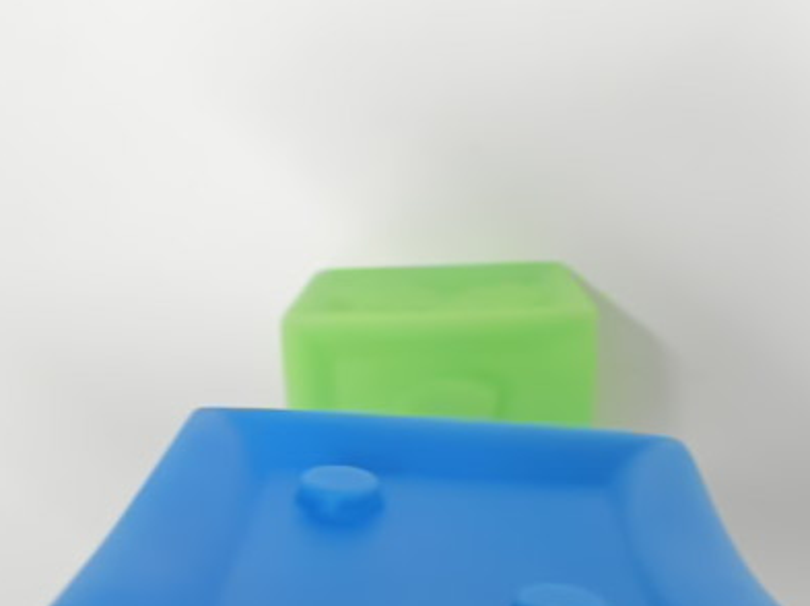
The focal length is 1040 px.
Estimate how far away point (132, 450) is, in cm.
23.7
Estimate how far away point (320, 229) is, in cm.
22.3
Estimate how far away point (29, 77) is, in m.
0.215
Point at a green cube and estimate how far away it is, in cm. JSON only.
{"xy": [479, 341], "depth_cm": 18.0}
